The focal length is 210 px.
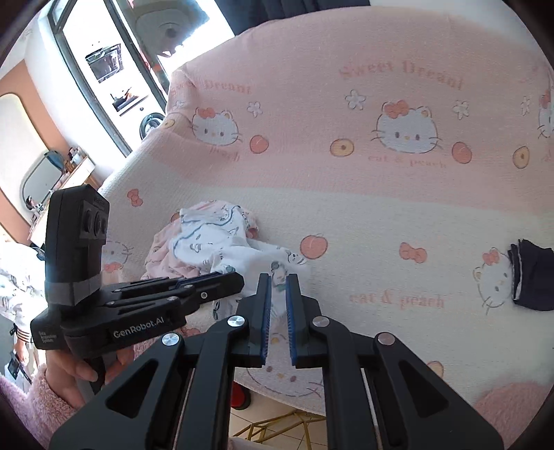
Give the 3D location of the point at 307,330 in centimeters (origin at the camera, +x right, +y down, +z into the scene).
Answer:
(1.3, 4.3, 8.0)

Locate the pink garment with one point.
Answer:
(159, 249)

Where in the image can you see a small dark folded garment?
(533,273)

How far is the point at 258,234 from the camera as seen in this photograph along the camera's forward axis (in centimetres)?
47.0

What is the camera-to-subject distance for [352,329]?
0.939 feet

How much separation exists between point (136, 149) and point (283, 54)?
52.1 cm

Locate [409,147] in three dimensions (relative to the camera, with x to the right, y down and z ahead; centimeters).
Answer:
(37.0, -21.9, 46.7)

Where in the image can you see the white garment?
(207,242)

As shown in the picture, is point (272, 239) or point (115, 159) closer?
point (272, 239)

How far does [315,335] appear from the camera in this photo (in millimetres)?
75

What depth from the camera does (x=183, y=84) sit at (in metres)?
0.593

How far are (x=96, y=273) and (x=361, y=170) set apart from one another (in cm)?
54.4

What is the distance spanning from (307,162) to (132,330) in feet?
1.884

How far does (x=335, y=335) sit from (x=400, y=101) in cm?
59.1

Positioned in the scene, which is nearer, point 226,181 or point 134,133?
point 226,181

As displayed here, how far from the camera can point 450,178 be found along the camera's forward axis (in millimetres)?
382

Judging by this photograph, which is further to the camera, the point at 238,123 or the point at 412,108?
the point at 238,123

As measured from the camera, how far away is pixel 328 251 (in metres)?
0.389

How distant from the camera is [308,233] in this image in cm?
43.0

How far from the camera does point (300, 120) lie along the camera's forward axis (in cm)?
58.2
